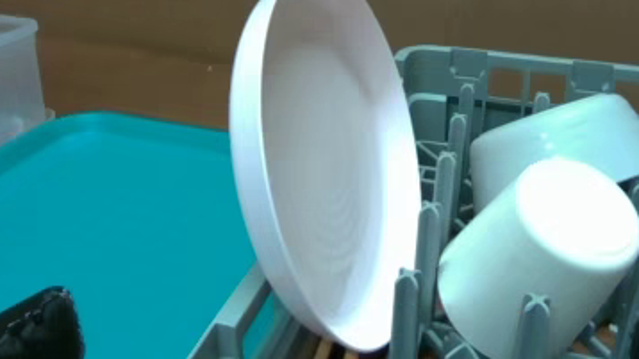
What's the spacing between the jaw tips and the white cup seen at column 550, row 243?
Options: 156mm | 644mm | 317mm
156mm

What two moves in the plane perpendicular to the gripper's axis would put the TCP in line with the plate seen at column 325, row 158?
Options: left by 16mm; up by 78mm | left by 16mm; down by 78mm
left by 16mm; down by 78mm

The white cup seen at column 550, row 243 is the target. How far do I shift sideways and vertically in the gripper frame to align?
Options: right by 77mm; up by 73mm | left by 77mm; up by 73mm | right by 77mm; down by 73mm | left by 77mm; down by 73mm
right by 77mm; down by 73mm

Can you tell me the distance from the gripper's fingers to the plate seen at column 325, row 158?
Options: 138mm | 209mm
209mm

